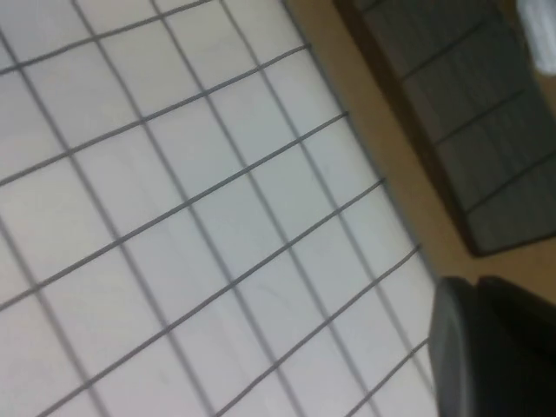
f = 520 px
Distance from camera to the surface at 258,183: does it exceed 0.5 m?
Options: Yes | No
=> No
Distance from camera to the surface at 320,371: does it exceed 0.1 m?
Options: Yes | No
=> Yes
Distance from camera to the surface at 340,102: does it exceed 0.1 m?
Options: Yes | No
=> Yes
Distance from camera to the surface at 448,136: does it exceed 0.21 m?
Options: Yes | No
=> Yes
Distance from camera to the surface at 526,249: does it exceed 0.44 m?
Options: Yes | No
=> No
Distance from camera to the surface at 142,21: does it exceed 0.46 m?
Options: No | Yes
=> No
